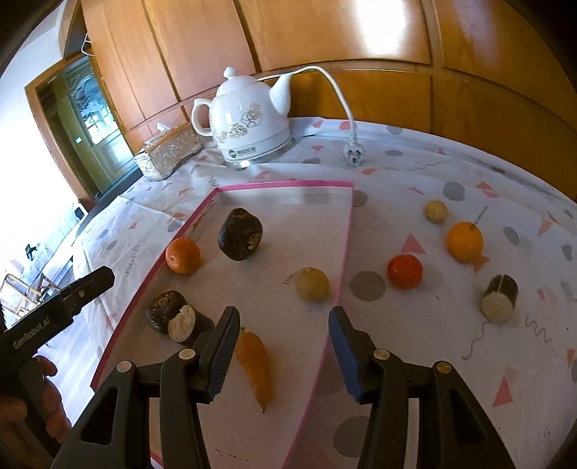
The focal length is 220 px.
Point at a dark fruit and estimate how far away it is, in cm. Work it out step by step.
Pixel: (239, 235)
Edges: (226, 256), (253, 215)
Size in pixels = sqrt((253 - 226)**2 + (256 - 215)**2) = 49 px
True size ~ 4.4 cm
Depth = focal length * true size / size in pixels = 220 * 4.4 / 49 = 19.8 cm
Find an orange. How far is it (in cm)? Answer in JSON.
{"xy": [182, 255], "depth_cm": 20.7}
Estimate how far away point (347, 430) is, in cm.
10.5
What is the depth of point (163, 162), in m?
0.48
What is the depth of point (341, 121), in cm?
35.9
